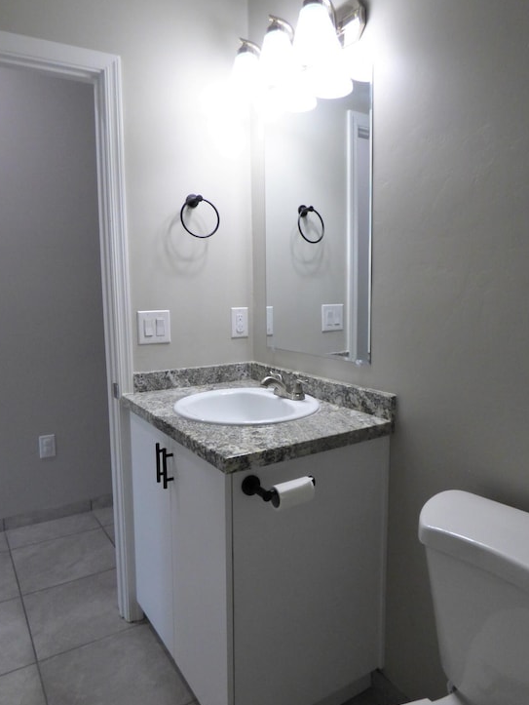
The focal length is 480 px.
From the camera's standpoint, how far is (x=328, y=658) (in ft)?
4.29

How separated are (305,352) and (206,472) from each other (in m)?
0.65

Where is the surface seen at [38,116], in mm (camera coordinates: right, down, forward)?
(-1102, -1153, 2385)

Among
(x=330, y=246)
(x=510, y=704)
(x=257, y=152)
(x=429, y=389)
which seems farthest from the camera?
(x=257, y=152)

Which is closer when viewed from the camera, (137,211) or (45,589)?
(137,211)

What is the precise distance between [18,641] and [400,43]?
222cm

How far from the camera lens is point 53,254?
2.49 meters

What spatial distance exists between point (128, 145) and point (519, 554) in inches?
63.2

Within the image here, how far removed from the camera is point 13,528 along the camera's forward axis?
2507 millimetres

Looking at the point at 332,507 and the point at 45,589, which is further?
the point at 45,589

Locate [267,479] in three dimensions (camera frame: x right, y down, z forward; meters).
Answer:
(0.01, 0.30, 1.14)

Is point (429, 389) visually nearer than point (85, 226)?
Yes

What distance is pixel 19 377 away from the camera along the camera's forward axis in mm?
2464

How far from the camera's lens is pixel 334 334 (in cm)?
155

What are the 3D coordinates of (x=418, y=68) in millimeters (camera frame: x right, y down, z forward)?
(386, -709, 1184)

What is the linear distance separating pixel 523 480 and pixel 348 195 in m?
0.93

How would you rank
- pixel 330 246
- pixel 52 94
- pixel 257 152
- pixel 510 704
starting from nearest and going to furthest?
pixel 510 704 → pixel 330 246 → pixel 257 152 → pixel 52 94

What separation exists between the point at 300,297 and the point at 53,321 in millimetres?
1454

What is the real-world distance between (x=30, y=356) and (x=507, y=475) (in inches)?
88.6

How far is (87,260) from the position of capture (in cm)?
259

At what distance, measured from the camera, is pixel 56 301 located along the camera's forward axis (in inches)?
99.1

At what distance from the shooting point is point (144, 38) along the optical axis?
1.64 meters

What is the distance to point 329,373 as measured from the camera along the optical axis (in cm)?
156
